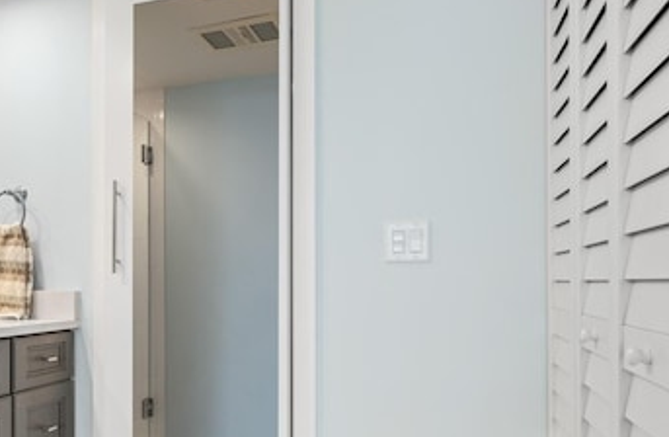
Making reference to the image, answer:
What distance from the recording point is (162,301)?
3.07 meters

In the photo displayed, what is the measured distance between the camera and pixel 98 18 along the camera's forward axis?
2.04 metres

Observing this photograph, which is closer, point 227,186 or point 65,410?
point 65,410

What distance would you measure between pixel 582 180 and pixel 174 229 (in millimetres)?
2329

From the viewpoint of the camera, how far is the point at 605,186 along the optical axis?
1.04 metres

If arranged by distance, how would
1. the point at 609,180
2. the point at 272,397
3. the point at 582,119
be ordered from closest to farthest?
the point at 609,180 < the point at 582,119 < the point at 272,397

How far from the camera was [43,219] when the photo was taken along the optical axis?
79.2 inches

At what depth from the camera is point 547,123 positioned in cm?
168

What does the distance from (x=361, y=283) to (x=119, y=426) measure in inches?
39.6

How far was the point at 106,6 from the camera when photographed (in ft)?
6.58

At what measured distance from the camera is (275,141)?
3061mm

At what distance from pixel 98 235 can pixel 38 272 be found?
1.00ft

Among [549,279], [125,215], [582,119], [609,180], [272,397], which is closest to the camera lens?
[609,180]

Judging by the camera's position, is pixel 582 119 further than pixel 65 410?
No

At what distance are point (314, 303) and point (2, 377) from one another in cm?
100

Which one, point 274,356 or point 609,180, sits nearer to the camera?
point 609,180

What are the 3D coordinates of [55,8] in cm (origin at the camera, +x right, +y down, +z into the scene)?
(-106, -79, 210)

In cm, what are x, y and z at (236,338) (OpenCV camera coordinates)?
(-54, 66, 299)

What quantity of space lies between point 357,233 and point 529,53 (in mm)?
659

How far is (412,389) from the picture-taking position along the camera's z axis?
167 cm

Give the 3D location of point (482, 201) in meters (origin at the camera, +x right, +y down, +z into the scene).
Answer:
(0.40, -0.04, 1.70)

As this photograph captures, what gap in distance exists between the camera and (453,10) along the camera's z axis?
1773mm

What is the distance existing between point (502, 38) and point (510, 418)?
1.05 m
